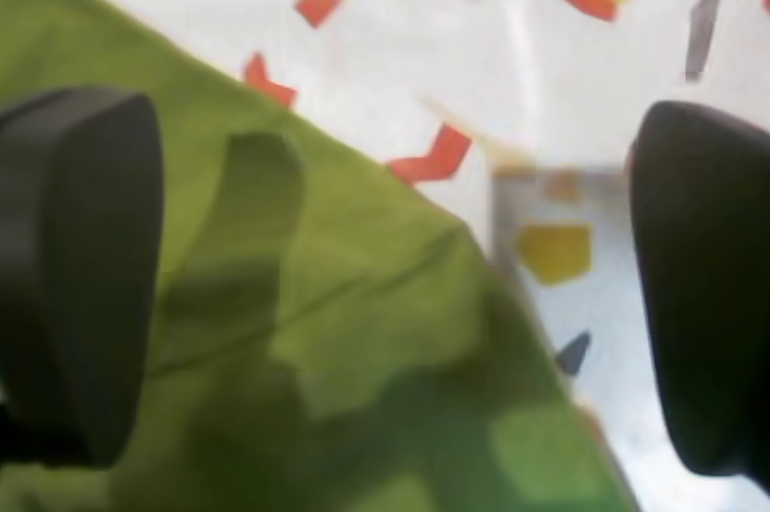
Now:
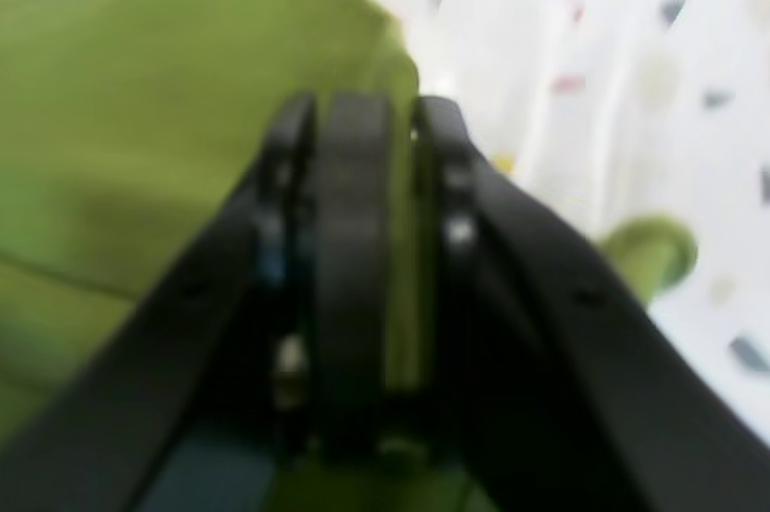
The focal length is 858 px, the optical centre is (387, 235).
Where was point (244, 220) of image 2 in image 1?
on the gripper
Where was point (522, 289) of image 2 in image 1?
on the gripper
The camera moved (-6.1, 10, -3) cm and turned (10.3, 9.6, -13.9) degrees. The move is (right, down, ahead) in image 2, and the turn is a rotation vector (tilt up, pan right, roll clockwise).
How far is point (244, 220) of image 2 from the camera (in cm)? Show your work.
Same point in image 1: it moves with the camera, so can't triangulate
Depth ≈ 9.5 cm
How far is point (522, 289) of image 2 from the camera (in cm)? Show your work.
Same point in image 1: it moves with the camera, so can't triangulate
Depth ≈ 8.6 cm
